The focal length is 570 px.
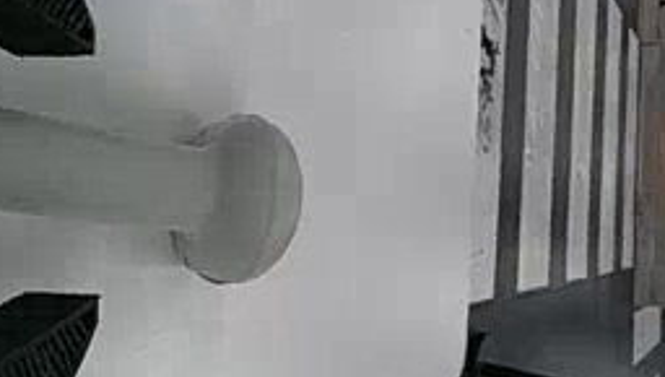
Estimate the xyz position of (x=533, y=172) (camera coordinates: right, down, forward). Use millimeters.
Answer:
(1083, -87, 3137)

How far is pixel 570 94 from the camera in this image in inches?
146.39

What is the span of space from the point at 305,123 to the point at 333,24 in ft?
0.23

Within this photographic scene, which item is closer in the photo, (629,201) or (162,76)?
(162,76)

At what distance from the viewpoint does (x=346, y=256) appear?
1.230ft

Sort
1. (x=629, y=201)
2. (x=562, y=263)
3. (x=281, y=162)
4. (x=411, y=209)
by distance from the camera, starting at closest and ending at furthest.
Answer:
1. (x=281, y=162)
2. (x=411, y=209)
3. (x=562, y=263)
4. (x=629, y=201)

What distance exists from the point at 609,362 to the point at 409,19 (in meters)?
5.21

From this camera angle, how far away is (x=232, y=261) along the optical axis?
0.23 m

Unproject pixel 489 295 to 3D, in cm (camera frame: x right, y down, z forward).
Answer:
(71.6, 48.9, 266.8)

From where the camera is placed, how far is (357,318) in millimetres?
387

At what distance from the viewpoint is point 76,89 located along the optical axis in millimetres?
218

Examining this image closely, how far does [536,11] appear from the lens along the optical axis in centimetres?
312.6

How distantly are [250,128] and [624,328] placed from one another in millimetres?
6028

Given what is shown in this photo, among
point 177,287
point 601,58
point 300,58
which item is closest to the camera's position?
point 177,287

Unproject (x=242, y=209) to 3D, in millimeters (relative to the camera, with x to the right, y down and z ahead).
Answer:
(-35, 8, 220)

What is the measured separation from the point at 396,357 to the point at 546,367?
335.3 centimetres

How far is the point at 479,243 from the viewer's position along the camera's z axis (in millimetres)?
2559

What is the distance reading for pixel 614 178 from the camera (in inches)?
192.51

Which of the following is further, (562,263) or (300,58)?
(562,263)

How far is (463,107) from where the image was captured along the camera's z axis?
1.675 feet

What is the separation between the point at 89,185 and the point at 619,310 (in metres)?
5.75
